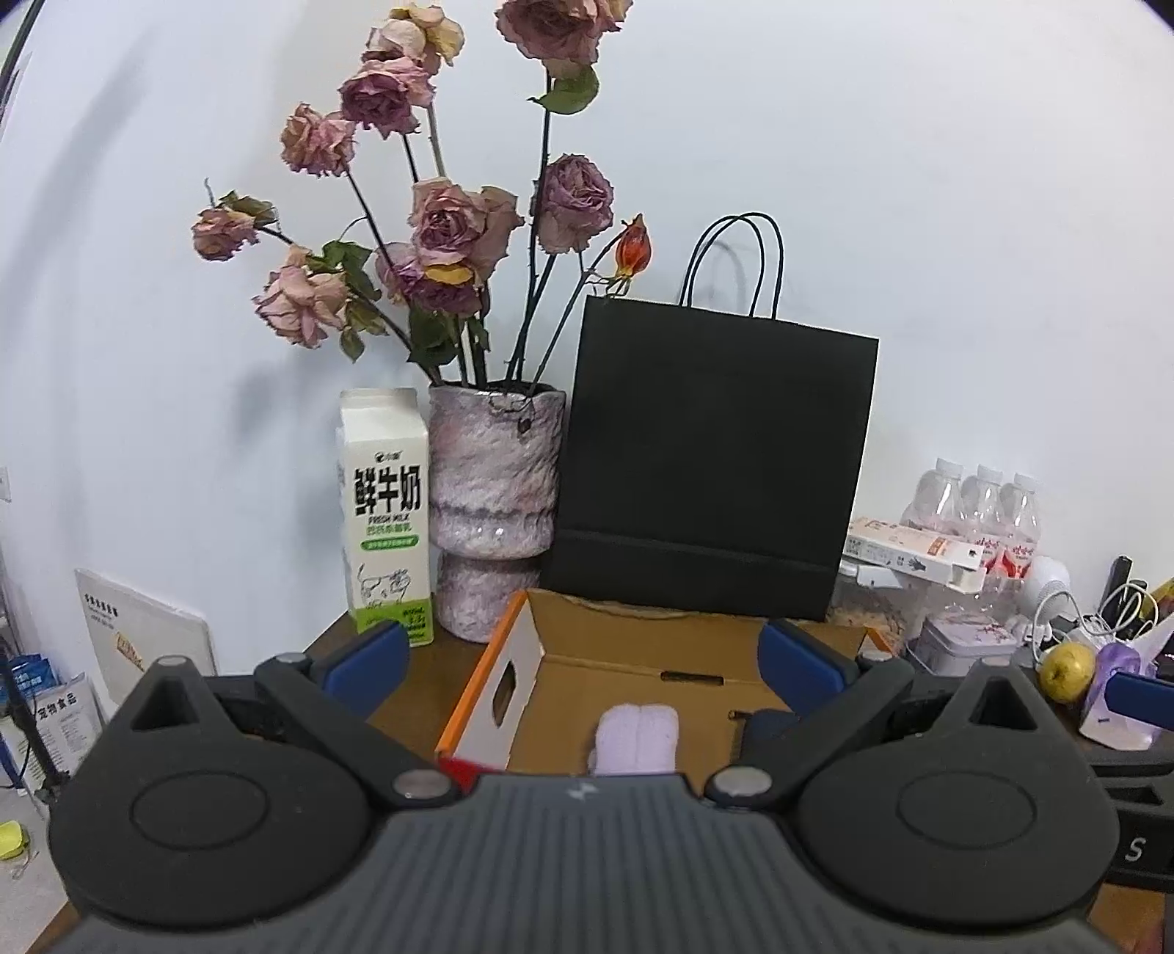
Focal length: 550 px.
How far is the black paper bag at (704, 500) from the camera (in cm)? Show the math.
Physical size ~ 25.6 cm
Edges: (687, 609), (734, 315)
Size in the image = sqrt((734 - 687)**2 + (609 - 315)**2) = 298 px
Depth = focal length * physical size / size in the image = 550 * 25.6 / 298 = 47.2 cm
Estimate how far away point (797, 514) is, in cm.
44.1
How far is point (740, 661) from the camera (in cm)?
46.8
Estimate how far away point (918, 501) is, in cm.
53.3
